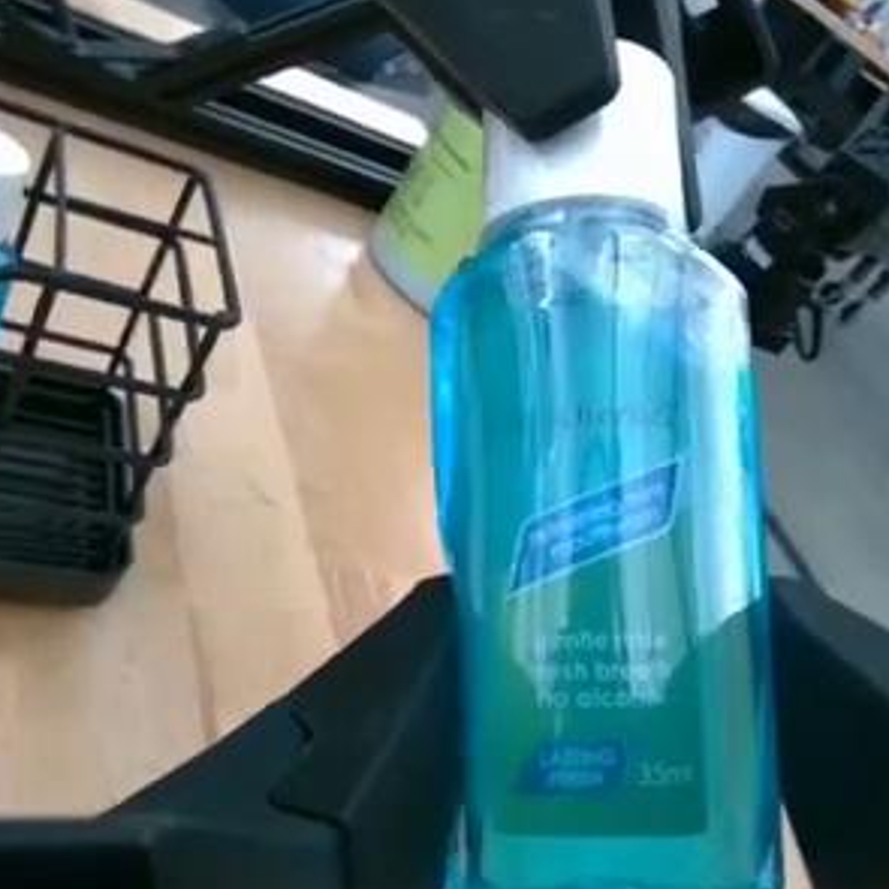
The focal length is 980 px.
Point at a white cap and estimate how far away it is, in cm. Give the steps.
Pixel: (610, 158)
Endpoints: (486, 135), (679, 135)
Span in the image = 679 - 486 = 193 px
True span ≈ 2.1 cm
Depth = focal length × true span / span in the image = 980 × 2.1 / 193 = 10.7 cm
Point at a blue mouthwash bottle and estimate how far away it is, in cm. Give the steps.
Pixel: (598, 450)
Endpoints: (438, 489), (757, 478)
Span in the image = √((757 - 438)² + (489 - 478)²) = 319 px
True span ≈ 3.2 cm
Depth = focal length × true span / span in the image = 980 × 3.2 / 319 = 9.8 cm
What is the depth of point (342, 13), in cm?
49.0
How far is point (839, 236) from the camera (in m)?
0.704
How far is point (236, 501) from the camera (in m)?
0.331
